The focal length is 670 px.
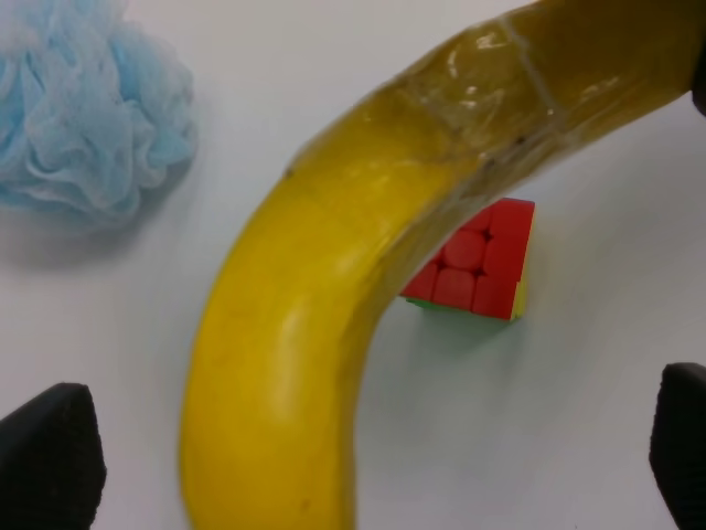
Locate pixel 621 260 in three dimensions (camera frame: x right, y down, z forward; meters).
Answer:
(0.135, -0.003, 0.345)

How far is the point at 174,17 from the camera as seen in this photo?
429 millimetres

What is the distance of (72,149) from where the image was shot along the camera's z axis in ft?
1.087

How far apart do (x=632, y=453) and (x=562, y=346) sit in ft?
0.199

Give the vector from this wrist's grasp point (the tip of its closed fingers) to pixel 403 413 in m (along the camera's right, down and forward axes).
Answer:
(0.022, 0.052, 0.246)

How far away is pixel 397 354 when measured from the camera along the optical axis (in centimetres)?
37.0

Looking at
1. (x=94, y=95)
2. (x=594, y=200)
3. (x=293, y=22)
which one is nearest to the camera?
(x=94, y=95)

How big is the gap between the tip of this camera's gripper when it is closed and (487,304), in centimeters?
19.3

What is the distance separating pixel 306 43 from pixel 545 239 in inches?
7.17

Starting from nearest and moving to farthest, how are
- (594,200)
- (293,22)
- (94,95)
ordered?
(94,95) → (594,200) → (293,22)

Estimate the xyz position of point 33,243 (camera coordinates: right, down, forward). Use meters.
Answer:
(-0.209, -0.015, 0.440)

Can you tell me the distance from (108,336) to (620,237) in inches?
11.89

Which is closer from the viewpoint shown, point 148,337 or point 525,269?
point 525,269

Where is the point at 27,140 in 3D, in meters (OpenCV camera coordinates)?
(-0.157, -0.060, 0.323)

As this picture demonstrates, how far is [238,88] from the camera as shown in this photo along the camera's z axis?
0.412 metres

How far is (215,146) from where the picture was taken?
41.3 cm

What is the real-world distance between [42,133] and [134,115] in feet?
0.162

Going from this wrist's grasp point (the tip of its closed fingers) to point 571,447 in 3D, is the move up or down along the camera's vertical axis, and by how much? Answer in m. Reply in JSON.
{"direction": "down", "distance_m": 0.064}

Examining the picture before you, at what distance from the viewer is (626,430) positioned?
1.104 feet

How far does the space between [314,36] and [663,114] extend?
19.9 centimetres

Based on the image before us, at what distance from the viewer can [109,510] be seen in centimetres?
40.6

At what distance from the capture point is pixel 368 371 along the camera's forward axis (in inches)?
14.69

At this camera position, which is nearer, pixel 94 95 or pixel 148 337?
pixel 94 95

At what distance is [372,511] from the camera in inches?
14.36

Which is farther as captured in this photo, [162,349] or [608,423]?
[162,349]

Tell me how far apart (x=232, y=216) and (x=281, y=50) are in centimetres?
10.5

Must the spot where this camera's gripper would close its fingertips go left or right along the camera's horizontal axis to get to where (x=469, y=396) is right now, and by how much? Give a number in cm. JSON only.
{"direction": "right", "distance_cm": 5.6}
